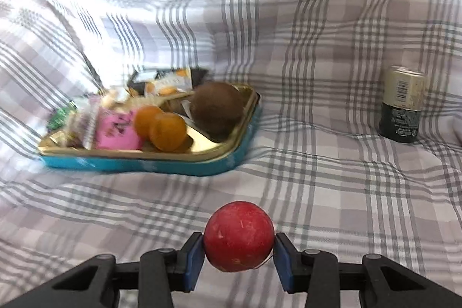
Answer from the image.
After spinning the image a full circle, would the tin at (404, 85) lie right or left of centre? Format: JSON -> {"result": "right"}
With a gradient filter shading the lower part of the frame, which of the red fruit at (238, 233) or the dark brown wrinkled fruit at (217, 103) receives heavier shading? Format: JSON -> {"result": "the red fruit"}
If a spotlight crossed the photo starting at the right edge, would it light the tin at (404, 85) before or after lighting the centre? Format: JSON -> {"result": "before"}
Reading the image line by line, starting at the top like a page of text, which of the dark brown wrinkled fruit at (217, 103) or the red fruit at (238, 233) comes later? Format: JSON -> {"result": "the red fruit"}
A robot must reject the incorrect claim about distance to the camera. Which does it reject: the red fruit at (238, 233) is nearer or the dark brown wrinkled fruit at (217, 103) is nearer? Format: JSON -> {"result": "the dark brown wrinkled fruit is nearer"}
